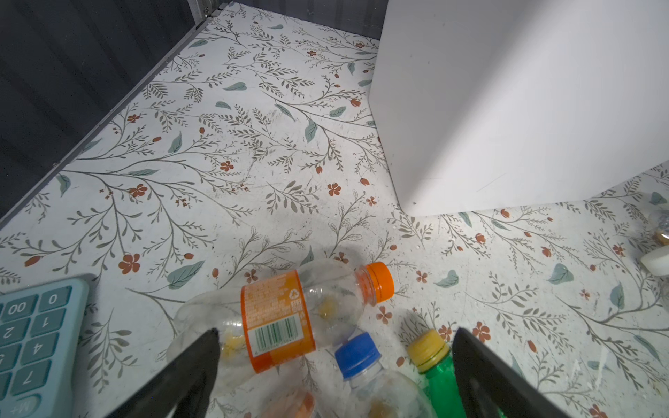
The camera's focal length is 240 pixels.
Q: Express the location of the green bottle relative to the camera as a 3D vector in m, with the axes being x right, y down, z forward.
A: 0.074, 0.104, 0.184
